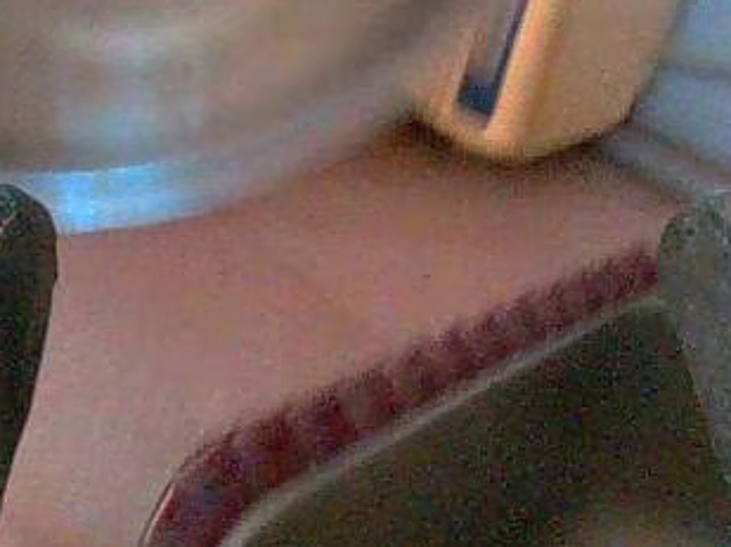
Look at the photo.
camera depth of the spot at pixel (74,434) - 23.8 cm
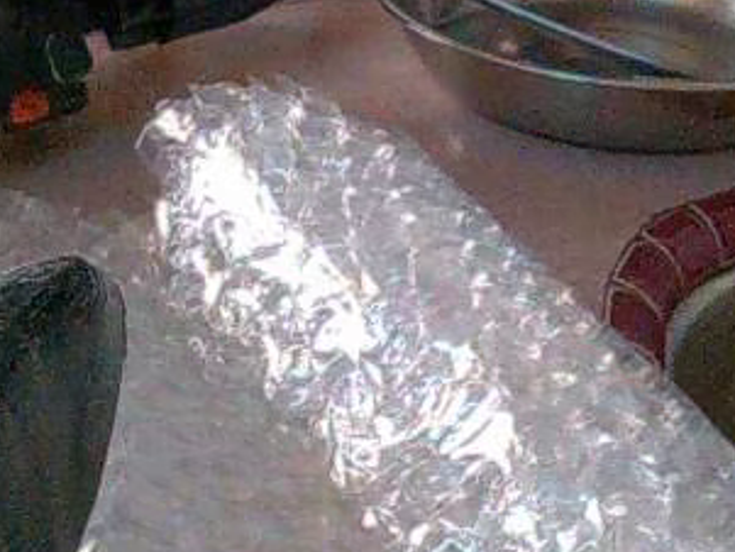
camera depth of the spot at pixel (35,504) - 7.9 cm
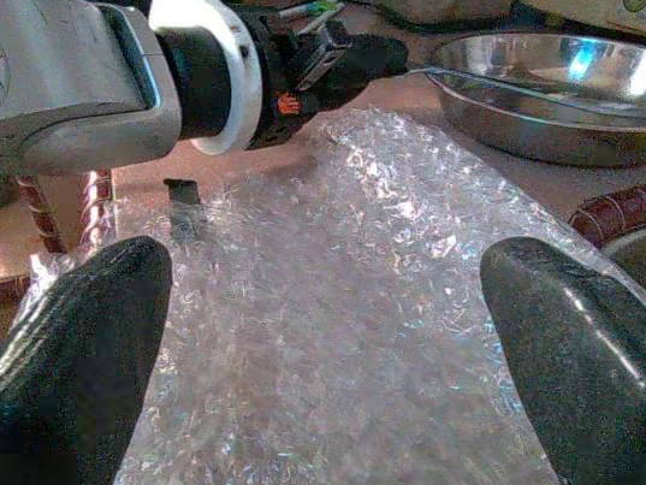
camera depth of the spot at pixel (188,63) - 19.4 cm
